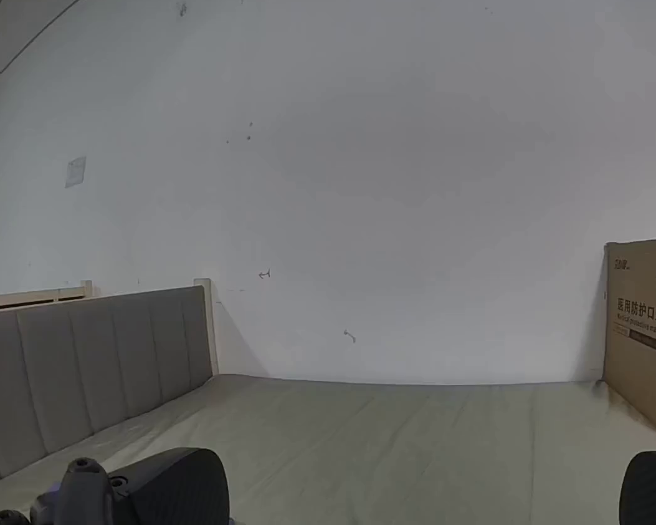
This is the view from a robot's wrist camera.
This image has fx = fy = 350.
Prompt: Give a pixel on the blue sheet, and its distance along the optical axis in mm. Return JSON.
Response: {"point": null, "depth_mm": null}

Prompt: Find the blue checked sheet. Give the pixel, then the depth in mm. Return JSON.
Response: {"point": null, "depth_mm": null}

